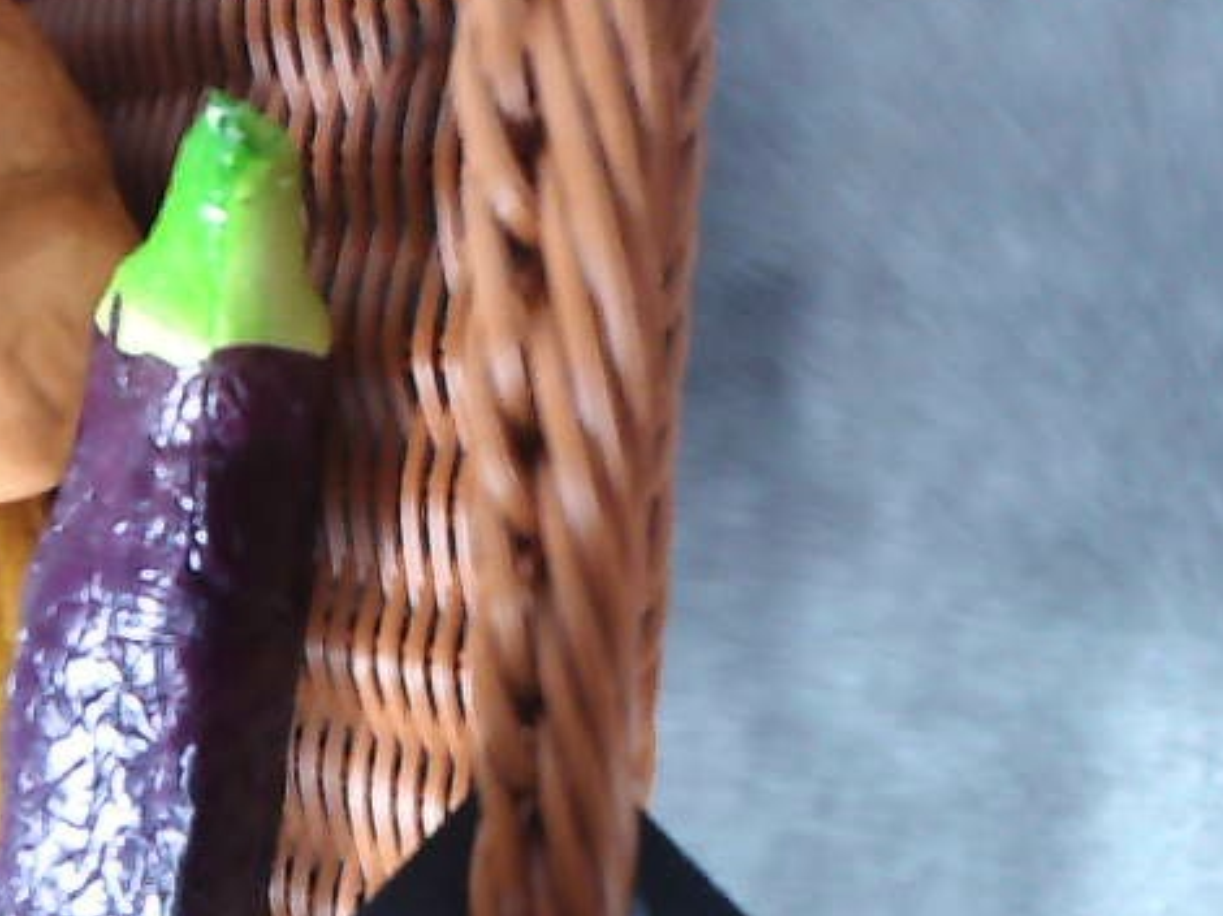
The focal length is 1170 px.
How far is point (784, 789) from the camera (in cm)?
17.7
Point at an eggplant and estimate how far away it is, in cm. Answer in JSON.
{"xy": [167, 584], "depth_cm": 13.6}
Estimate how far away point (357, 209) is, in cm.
15.8
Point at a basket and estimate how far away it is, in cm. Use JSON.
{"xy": [493, 118], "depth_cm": 8.8}
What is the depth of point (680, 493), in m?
0.178
